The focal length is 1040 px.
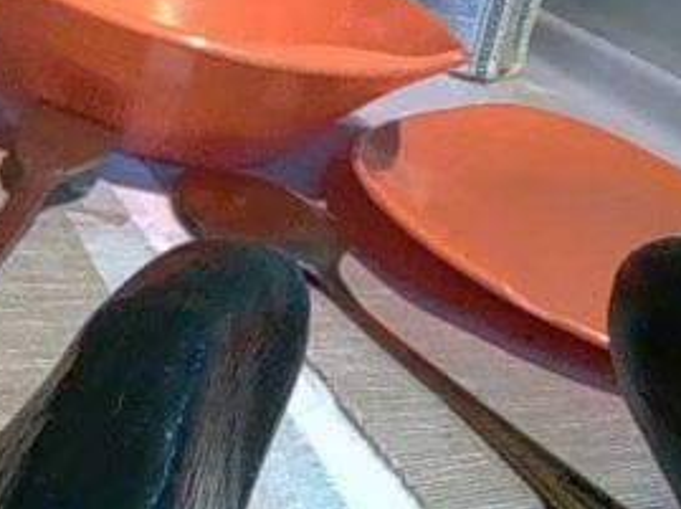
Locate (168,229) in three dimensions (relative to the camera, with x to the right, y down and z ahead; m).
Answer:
(-0.047, -0.007, 0.281)

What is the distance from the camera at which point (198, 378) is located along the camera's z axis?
73 millimetres

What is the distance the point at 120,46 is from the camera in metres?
0.263

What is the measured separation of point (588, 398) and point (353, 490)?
0.089 metres

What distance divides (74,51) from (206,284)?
0.200 metres

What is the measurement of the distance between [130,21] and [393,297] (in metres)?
0.101

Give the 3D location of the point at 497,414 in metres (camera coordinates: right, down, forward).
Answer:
(0.037, 0.037, 0.239)

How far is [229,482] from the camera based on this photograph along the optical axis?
0.276ft

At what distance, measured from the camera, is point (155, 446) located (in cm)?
6.6

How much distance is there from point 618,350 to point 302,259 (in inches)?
6.85

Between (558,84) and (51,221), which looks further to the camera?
(558,84)

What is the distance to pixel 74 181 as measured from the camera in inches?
11.38

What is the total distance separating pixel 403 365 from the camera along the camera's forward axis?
0.250m

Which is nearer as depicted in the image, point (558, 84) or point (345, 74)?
point (345, 74)

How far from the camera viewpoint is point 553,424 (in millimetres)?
248

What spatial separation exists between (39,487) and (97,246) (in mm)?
199

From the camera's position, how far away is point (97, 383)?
0.233 feet

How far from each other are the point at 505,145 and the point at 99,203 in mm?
198

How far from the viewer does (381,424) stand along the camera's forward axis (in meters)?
0.224

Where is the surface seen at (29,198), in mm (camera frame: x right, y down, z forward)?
(-77, -14, 256)
